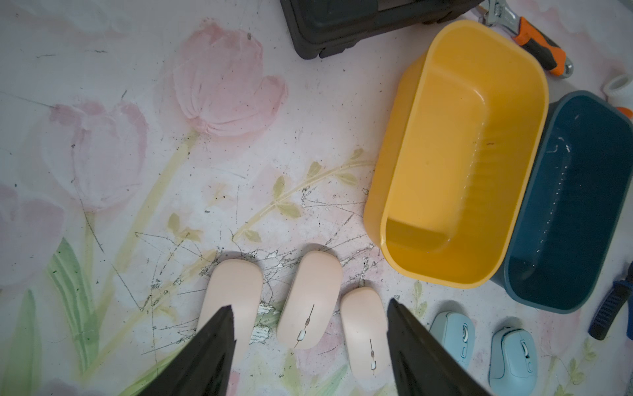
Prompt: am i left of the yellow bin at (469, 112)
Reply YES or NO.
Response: YES

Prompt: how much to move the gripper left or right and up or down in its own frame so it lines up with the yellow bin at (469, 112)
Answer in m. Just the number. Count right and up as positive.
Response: [0.208, 0.045]

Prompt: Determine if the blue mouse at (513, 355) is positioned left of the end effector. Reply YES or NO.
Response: NO

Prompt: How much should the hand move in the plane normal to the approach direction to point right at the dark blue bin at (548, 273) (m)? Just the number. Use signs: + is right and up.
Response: [0.347, -0.157]

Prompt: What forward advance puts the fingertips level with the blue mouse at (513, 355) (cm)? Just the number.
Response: 12.6

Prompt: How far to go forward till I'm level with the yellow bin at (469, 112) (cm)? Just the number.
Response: 24.5

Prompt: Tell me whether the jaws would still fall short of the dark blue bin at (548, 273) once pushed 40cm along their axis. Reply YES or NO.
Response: NO

